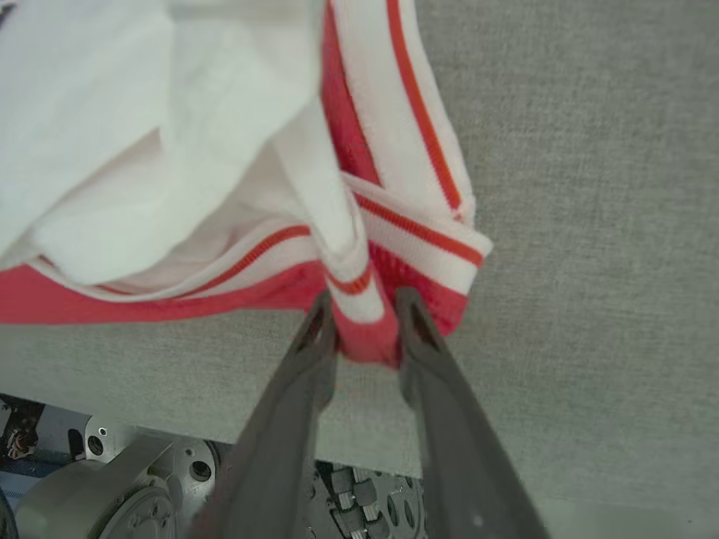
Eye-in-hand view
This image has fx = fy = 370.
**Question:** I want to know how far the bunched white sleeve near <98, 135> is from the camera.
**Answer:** 2.8 inches

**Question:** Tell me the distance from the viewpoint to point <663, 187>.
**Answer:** 4.3 inches

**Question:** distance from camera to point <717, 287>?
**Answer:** 4.5 inches

